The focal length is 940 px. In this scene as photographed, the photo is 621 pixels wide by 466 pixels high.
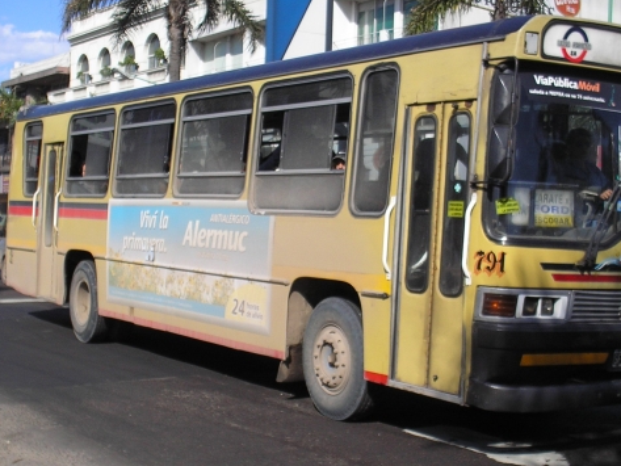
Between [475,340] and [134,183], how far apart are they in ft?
19.5

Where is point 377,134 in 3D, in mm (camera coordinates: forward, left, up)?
(7732, -548, 805)

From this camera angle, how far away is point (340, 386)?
7.96m

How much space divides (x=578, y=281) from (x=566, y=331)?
1.20 ft

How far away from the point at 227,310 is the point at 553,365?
3850mm

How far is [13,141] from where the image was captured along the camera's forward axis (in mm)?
14520

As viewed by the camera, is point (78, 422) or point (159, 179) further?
point (159, 179)

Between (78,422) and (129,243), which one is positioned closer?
(78,422)

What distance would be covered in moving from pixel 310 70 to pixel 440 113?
1849 millimetres

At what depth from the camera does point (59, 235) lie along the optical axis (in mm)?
12954

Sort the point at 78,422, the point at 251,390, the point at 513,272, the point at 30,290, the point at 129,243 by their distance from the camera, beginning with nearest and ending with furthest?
1. the point at 513,272
2. the point at 78,422
3. the point at 251,390
4. the point at 129,243
5. the point at 30,290

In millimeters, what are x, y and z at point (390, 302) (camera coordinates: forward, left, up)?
(7331, -623, -541)

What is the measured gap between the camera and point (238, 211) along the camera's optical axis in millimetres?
9334

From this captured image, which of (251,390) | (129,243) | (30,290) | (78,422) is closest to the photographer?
(78,422)

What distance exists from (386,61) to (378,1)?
1233 inches

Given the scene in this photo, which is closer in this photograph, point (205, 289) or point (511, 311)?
point (511, 311)

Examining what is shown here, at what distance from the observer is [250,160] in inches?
363

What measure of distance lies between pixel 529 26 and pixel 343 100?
2047mm

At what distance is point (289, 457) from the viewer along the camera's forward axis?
6841 mm

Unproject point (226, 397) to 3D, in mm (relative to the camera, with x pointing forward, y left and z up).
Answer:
(9047, 807, -1577)

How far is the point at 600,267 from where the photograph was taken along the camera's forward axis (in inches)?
263

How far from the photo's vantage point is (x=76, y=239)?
41.0ft

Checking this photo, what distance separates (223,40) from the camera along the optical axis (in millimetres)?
44416
